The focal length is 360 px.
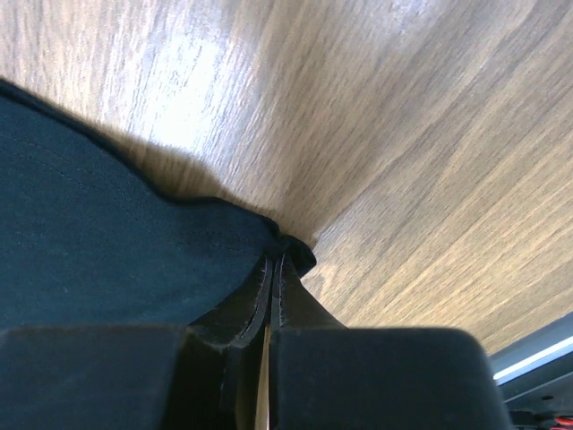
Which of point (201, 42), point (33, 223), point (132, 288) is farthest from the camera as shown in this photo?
point (132, 288)

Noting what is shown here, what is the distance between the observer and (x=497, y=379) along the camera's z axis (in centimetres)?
21.5

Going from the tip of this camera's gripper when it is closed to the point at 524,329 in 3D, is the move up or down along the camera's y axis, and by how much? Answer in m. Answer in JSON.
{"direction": "down", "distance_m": 0.038}

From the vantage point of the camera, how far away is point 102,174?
12.4 cm

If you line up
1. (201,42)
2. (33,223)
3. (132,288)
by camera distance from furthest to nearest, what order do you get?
(132,288) → (33,223) → (201,42)

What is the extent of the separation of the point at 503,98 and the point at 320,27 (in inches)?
2.31

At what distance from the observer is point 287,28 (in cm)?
9.4

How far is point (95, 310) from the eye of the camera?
7.08 inches

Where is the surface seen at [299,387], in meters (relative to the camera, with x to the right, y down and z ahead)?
(0.001, 0.015, 0.030)

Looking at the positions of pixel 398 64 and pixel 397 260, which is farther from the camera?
pixel 397 260

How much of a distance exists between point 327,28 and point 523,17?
0.051 metres

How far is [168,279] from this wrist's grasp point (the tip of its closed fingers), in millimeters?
51

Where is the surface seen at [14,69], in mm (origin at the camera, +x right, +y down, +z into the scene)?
(-81, -44, 103)

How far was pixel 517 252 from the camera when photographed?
0.473 feet

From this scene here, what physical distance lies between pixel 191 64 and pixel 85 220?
0.080 metres

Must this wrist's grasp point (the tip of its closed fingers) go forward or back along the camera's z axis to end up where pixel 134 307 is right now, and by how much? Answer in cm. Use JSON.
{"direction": "forward", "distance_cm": 2.8}

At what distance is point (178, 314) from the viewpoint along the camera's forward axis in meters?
0.178

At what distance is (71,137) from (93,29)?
1.45 inches

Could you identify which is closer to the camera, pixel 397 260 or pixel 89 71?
pixel 89 71

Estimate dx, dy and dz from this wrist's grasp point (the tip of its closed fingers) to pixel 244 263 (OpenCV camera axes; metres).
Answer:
(-0.013, 0.000, 0.000)

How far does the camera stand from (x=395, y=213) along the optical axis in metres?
0.133

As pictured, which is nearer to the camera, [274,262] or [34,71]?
[34,71]

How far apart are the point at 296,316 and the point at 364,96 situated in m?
0.066

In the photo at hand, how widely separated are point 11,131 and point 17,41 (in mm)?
30

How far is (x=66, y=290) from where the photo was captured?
17.1cm

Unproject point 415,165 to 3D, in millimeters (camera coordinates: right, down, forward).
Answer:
(43, -18, 119)

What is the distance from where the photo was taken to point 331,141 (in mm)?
115
